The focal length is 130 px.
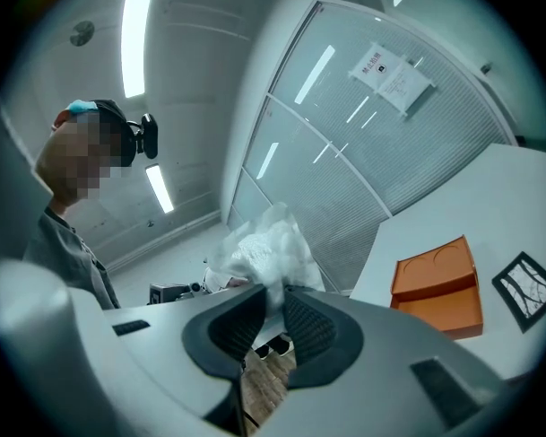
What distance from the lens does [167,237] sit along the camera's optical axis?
2.683 m

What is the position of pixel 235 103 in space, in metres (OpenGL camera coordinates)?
(-0.506, 1.533, -1.459)

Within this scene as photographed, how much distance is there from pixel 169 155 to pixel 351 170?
2.975 meters

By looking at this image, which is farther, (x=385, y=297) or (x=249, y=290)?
(x=385, y=297)

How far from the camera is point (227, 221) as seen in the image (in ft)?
11.142

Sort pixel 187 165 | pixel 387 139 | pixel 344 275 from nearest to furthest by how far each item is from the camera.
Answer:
1. pixel 387 139
2. pixel 344 275
3. pixel 187 165

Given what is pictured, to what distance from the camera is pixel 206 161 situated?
9.145 feet

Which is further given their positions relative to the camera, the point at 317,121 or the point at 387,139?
the point at 317,121

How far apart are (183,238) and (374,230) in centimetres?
390.9

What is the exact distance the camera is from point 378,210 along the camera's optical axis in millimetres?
908

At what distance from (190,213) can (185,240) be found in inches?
29.33

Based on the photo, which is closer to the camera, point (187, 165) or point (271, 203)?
point (271, 203)

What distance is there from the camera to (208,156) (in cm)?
263.6

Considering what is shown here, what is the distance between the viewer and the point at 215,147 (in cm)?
226.2

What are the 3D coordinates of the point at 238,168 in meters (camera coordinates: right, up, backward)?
(-0.550, 0.789, -2.022)

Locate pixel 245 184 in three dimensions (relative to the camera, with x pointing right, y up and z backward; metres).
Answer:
(-0.447, 0.548, -2.118)

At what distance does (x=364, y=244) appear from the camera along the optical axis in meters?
1.108

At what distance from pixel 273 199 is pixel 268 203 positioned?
0.395ft

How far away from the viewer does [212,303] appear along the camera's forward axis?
0.068 metres

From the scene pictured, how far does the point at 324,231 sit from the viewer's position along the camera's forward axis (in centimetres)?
140.3

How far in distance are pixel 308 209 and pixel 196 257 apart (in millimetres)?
3039

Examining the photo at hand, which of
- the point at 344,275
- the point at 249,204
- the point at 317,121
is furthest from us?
the point at 249,204

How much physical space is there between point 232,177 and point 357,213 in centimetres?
198.7
